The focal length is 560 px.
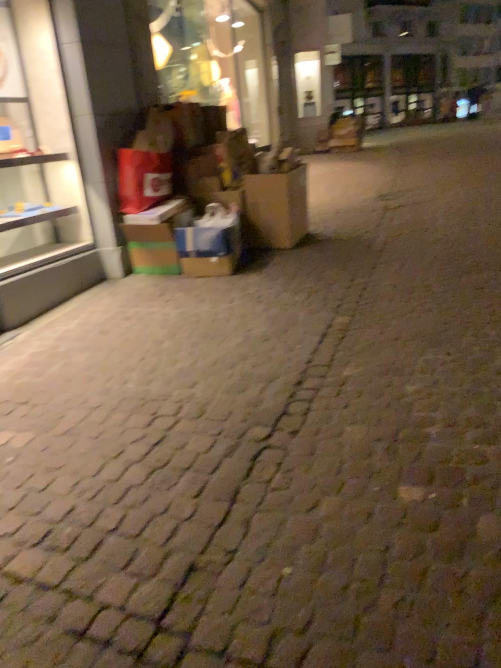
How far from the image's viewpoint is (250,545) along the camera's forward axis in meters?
1.73

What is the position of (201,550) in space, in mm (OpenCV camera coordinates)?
(-152, 702, 1746)

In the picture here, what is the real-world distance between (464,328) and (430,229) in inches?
77.1

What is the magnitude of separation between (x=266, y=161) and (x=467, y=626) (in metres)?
4.11

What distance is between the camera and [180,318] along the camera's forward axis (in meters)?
3.53

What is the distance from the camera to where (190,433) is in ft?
7.70

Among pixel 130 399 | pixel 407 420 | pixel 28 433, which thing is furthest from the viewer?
pixel 130 399

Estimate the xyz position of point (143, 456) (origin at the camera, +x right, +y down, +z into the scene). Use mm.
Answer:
(-422, 518, 2221)

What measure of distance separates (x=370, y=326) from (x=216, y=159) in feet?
7.65

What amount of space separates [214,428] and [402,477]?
827 millimetres

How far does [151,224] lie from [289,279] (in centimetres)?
115

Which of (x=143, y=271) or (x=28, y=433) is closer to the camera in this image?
(x=28, y=433)

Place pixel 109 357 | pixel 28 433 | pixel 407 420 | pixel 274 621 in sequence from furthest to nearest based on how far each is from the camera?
pixel 109 357
pixel 28 433
pixel 407 420
pixel 274 621

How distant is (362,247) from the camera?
14.9 feet

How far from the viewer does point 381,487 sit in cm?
186

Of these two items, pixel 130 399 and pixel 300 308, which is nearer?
pixel 130 399

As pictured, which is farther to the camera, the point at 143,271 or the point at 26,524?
the point at 143,271

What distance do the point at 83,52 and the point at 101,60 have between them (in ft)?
0.87

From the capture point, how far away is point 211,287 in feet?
13.4

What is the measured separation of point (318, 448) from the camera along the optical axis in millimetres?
2131

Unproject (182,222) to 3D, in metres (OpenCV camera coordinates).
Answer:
(-0.52, -0.82, 4.36)

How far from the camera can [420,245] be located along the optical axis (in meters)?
4.29

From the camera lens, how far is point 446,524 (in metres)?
1.65
